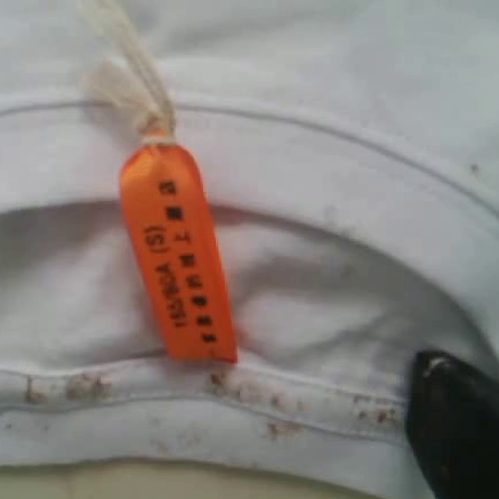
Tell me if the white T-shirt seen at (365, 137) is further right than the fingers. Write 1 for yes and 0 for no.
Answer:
1
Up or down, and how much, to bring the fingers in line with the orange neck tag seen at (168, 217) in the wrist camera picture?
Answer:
4.3 centimetres up
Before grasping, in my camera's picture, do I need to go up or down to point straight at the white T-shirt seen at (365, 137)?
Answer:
up
